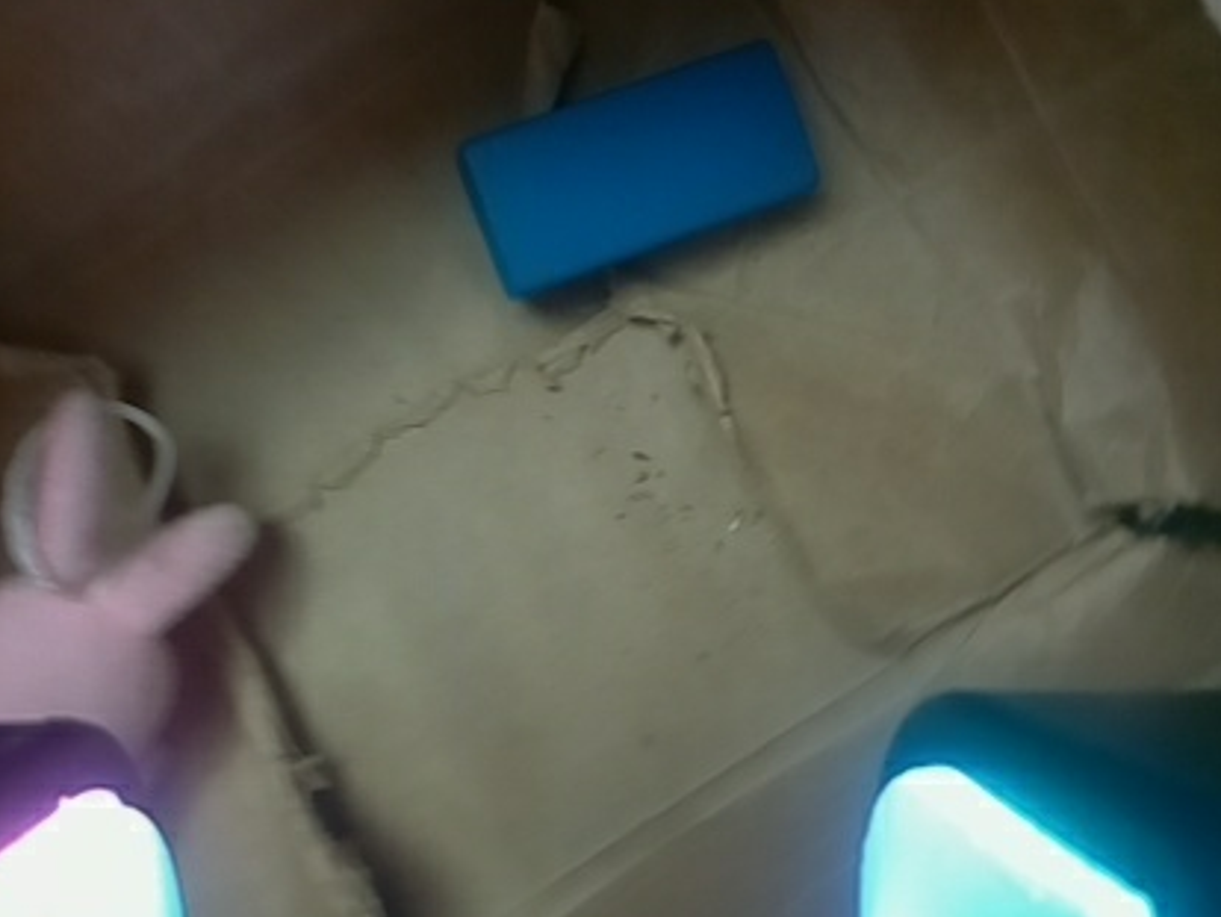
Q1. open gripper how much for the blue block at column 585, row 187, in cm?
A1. About 3.1 cm, judging by the image.

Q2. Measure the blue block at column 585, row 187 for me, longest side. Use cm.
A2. 6.4 cm.

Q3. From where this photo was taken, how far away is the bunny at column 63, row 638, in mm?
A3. It's about 164 mm away.

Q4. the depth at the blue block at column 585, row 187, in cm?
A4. Somewhere near 18.4 cm.

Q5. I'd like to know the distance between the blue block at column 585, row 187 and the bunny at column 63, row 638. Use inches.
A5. Best guess: 4.9 in.

